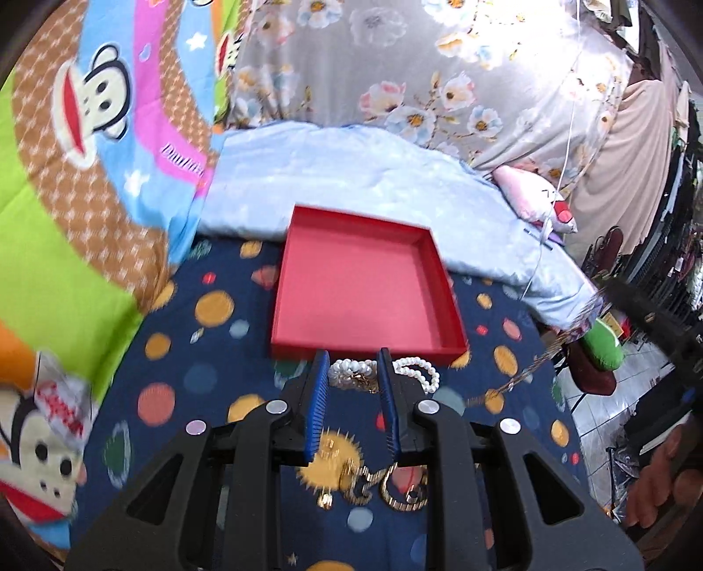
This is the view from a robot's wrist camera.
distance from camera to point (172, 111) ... 41.7 cm
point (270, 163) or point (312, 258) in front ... point (312, 258)
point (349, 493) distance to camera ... 20.4 cm
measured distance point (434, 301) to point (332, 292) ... 16.1 cm
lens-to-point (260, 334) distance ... 31.8 cm
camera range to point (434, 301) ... 41.3 cm
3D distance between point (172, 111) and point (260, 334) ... 55.2 cm
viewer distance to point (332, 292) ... 38.1 cm
